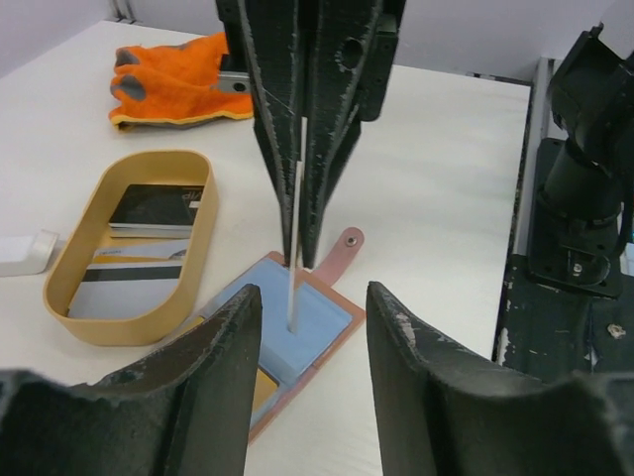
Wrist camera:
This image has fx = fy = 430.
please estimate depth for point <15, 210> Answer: About 42.6cm from the camera.
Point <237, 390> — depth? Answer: Depth: 9.3cm.
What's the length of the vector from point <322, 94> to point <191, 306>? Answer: That's roughly 23.2cm.
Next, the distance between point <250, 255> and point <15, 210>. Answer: 25.2cm
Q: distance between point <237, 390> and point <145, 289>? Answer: approx 26.8cm
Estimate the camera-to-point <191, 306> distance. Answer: About 33.1cm from the camera.
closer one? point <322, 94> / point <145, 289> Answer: The nearer one is point <322, 94>.
